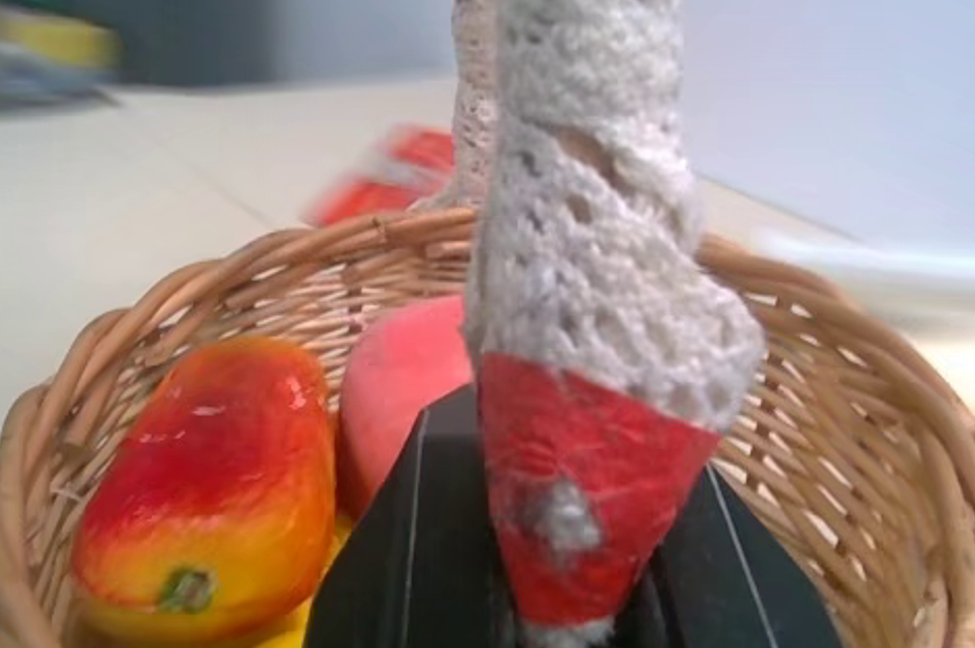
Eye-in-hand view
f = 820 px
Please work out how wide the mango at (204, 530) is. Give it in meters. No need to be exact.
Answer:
About 0.05 meters across.
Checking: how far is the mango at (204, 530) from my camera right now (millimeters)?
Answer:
The depth is 151 millimeters.
